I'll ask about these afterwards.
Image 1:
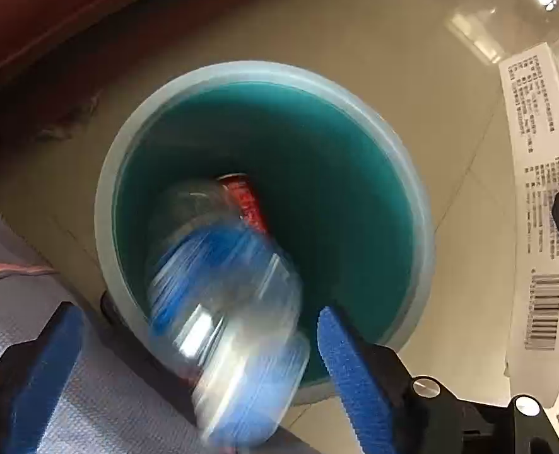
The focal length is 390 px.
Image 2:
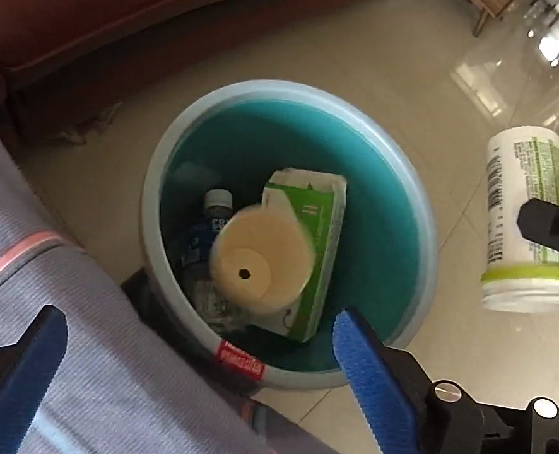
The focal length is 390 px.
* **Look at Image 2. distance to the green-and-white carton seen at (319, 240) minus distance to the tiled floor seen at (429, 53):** -86 centimeters
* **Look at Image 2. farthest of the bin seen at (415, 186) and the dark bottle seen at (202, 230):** the dark bottle
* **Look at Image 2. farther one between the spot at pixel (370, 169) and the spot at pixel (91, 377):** the spot at pixel (370, 169)
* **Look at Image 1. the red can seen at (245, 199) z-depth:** 39 centimeters
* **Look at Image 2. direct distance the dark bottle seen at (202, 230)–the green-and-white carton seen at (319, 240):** 12 centimeters
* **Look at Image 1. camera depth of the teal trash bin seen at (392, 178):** 30 centimeters
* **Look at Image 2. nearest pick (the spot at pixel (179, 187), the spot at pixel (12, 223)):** the spot at pixel (12, 223)
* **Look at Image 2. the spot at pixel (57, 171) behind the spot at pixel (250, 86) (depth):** 33 centimeters
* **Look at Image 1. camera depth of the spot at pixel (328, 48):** 90 centimeters
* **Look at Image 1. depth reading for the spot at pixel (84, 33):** 39 centimeters
